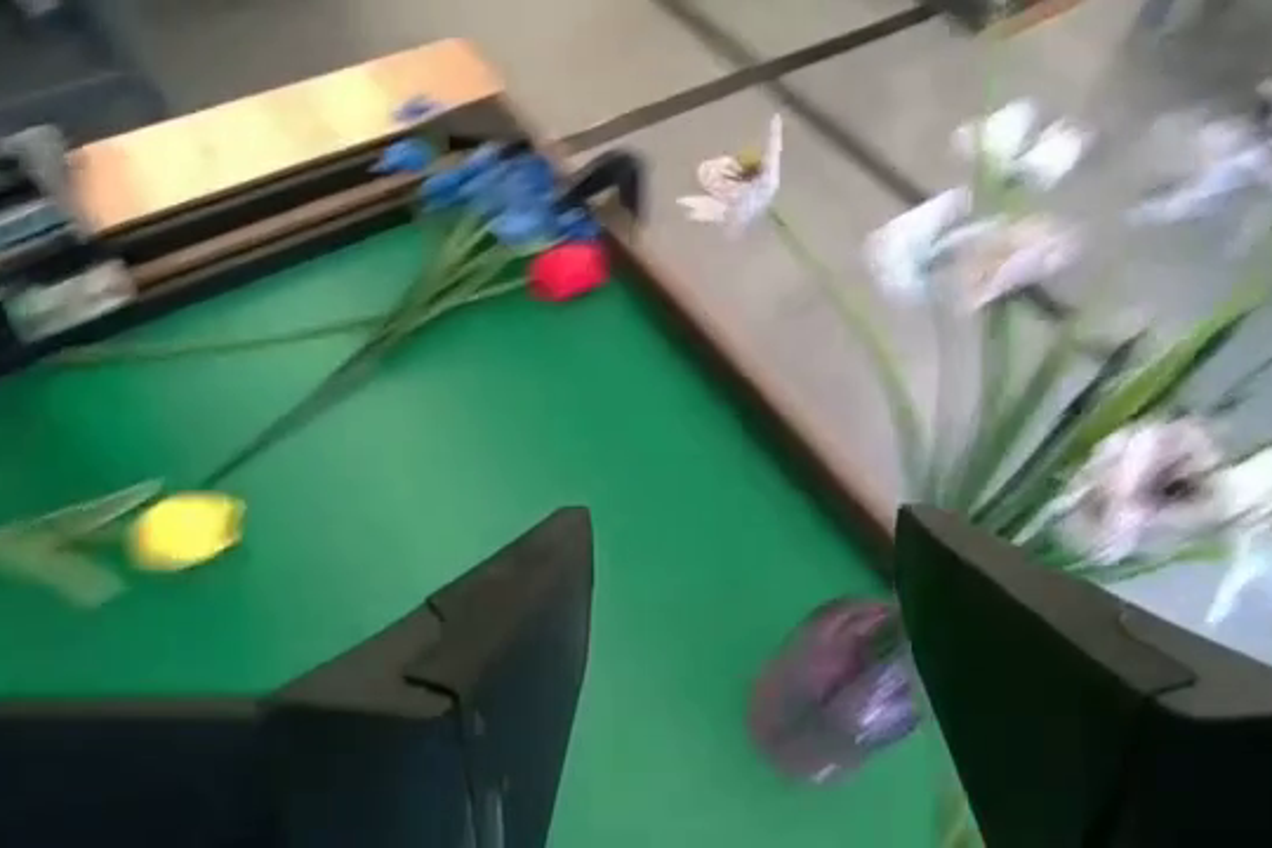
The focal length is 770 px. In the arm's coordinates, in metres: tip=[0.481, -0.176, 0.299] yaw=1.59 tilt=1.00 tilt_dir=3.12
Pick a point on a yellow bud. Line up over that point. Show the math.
Yellow bud: pixel (187, 528)
Going straight down, the gripper lands: below the picture
Error right in the picture: about -0.242 m
Error up in the picture: about 0.138 m
Picture right, in the arm's axes = (cos(yaw), sin(yaw)) = (cos(1.59), sin(1.59)) = (-0.019, 1.000)
Picture up, in the arm's axes = (-sin(yaw), cos(yaw)) = (-1.000, -0.019)
Move = error right * picture right + error up * picture up = -0.242 * (-0.019, 1.000) + 0.138 * (-1.000, -0.019) = (-0.133, -0.245) m
Target = tip + move = (0.481, -0.176) + (-0.133, -0.245) = (0.348, -0.421) m
Distance to move = sqrt((-0.133)^2 + (-0.245)^2) = 0.279 m
Lined up to begin with (within 0.02 m)? 0.279 >= 0.02, so no
